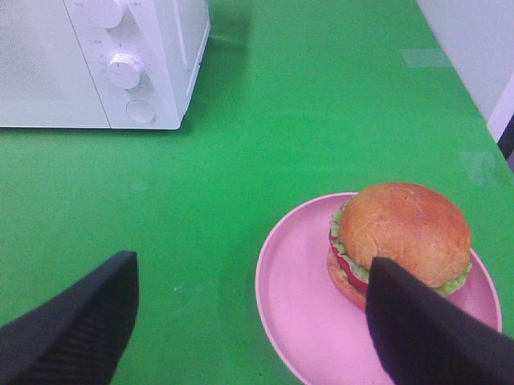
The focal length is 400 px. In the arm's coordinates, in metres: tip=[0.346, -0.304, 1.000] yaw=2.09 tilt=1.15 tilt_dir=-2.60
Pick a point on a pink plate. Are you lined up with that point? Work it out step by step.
Pink plate: pixel (301, 297)
Going straight down, the gripper lands: below the image
Offset right in the image ≈ 0.040 m
Offset up in the image ≈ 0.128 m
Image right, in the arm's axes = (cos(yaw), sin(yaw)) = (cos(2.09), sin(2.09)) = (-0.496, 0.868)
Image up, in the arm's axes = (-sin(yaw), cos(yaw)) = (-0.868, -0.496)
Move = offset right * image right + offset up * image up = 0.040 * (-0.496, 0.868) + 0.128 * (-0.868, -0.496) = (-0.131, -0.029) m
New position = tip + move = (0.346, -0.304) + (-0.131, -0.029) = (0.215, -0.333) m
Length of the move = sqrt((-0.131)^2 + (-0.029)^2) = 0.134 m
Lined up (within 0.02 m)? 0.134 >= 0.02, so no
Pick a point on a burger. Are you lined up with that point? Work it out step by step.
Burger: pixel (398, 228)
Going straight down, the gripper lands: below the image
Offset right in the image ≈ 0.108 m
Offset up in the image ≈ 0.128 m
Image right, in the arm's axes = (cos(yaw), sin(yaw)) = (cos(2.09), sin(2.09)) = (-0.496, 0.868)
Image up, in the arm's axes = (-sin(yaw), cos(yaw)) = (-0.868, -0.496)
Move = offset right * image right + offset up * image up = 0.108 * (-0.496, 0.868) + 0.128 * (-0.868, -0.496) = (-0.165, 0.030) m
New position = tip + move = (0.346, -0.304) + (-0.165, 0.030) = (0.181, -0.274) m
Length of the move = sqrt((-0.165)^2 + 0.030^2) = 0.168 m
Lined up (within 0.02 m)? 0.168 >= 0.02, so no
